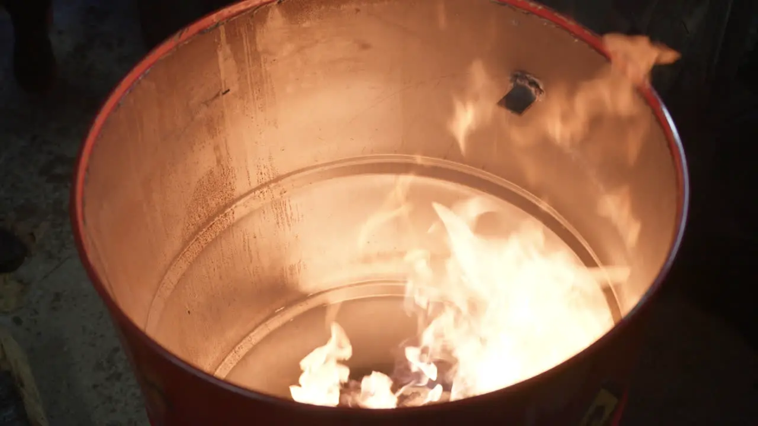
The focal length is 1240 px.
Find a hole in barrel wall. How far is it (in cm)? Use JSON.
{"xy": [522, 92], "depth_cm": 124.3}
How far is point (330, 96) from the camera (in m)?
1.298
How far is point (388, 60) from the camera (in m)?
1.269
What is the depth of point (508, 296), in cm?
137.7
